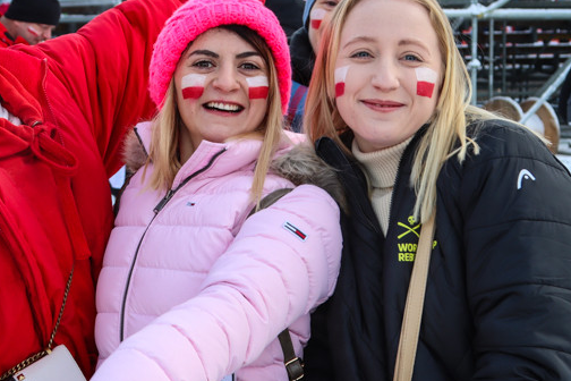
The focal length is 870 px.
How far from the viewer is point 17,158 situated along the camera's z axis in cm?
170

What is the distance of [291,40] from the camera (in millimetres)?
3156

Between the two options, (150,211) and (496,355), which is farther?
(150,211)

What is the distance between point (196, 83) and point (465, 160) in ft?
1.88

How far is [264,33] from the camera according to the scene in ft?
6.09

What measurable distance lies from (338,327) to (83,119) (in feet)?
2.59

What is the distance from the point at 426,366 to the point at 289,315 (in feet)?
0.84

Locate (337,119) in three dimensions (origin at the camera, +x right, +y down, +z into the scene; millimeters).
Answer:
(103, -145, 1825)

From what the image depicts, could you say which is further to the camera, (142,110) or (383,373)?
(142,110)

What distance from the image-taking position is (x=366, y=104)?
1.66 m

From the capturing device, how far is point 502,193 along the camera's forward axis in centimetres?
152

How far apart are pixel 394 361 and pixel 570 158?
10.1 meters

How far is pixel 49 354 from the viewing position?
1.60 m

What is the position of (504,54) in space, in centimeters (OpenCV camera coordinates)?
(338, -211, 1427)

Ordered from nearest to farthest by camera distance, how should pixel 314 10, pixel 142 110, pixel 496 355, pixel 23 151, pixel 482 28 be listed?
pixel 496 355, pixel 23 151, pixel 142 110, pixel 314 10, pixel 482 28

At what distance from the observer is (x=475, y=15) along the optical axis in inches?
425

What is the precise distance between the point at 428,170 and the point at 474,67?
9.41 m

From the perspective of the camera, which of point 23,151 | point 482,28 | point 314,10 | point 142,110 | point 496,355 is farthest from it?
point 482,28

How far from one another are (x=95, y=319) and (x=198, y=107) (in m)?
0.49

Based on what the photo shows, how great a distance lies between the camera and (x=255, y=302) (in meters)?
1.39

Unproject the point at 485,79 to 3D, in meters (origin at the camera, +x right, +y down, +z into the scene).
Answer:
(3.80, -2.12, 17.50)

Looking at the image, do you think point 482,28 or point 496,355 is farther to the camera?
point 482,28

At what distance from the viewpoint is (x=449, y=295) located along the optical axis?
154cm
